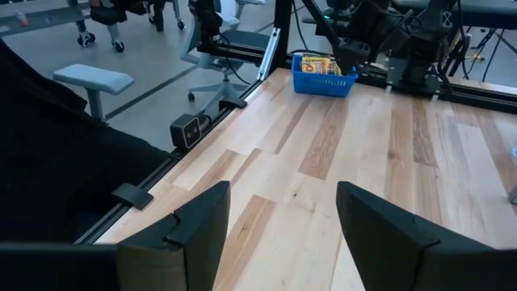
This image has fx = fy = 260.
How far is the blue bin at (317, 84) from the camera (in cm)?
61.5
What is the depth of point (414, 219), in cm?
7.1
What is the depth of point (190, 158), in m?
0.45
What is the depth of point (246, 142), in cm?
48.4
